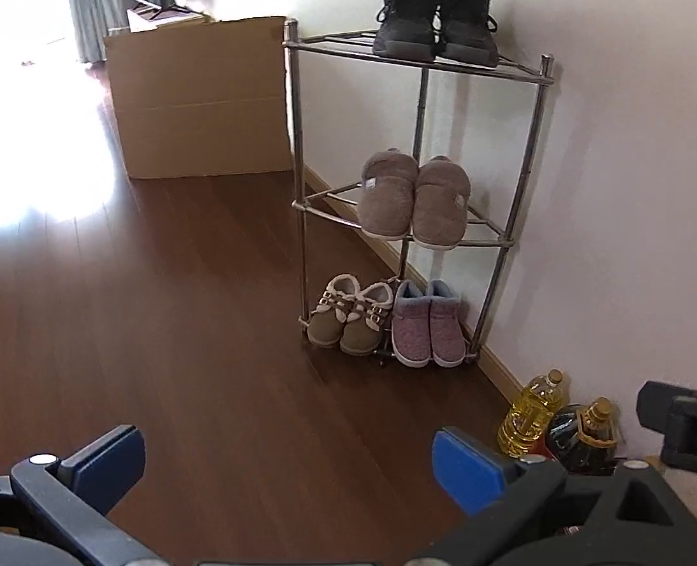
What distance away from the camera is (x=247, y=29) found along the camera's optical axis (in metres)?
1.62

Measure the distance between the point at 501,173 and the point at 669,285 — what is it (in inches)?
17.46

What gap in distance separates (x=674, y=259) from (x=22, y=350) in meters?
1.72

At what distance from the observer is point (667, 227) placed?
0.64 m

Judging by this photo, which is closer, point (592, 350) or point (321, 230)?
point (592, 350)

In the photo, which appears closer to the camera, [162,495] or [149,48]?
[162,495]

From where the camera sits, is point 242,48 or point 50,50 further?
point 50,50

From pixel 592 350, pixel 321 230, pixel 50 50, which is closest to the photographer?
pixel 592 350

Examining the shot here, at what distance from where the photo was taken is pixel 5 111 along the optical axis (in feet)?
9.81

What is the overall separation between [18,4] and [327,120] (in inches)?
147.67

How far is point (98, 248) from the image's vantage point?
1.66m

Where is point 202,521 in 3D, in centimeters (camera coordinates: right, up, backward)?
(-32.1, -53.7, -93.7)

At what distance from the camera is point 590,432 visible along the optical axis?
811 mm

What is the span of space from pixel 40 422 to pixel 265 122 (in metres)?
1.45

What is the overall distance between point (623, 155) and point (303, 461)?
949 mm

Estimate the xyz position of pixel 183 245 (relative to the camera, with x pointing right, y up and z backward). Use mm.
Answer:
(-607, 147, -1680)

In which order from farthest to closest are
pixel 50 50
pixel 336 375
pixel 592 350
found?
pixel 50 50 > pixel 336 375 > pixel 592 350

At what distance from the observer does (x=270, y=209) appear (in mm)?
1872

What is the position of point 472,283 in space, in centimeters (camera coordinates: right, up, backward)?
(32.6, 0.3, -121.9)

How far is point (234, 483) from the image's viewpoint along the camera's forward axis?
1018mm

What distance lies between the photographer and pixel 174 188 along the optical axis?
6.489ft

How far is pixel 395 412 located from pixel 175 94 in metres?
1.53

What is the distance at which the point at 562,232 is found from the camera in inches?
34.36
